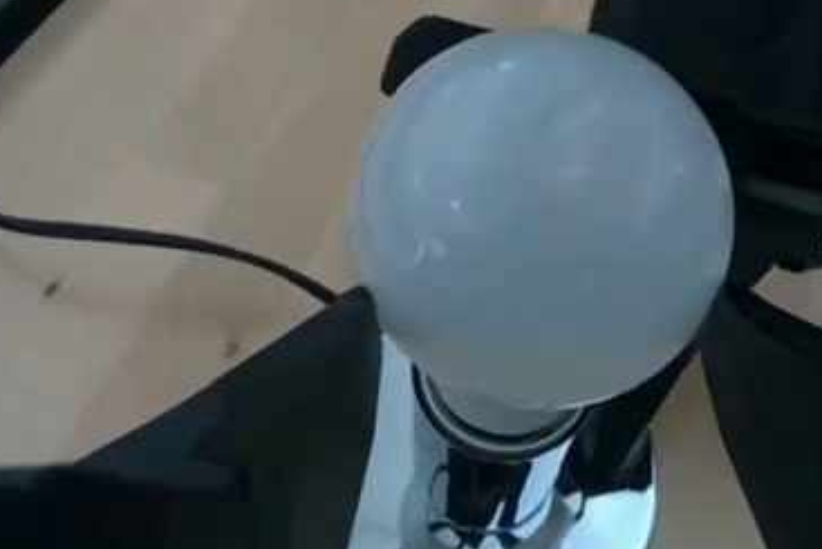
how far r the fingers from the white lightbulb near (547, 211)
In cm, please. Roughly 2.2cm.
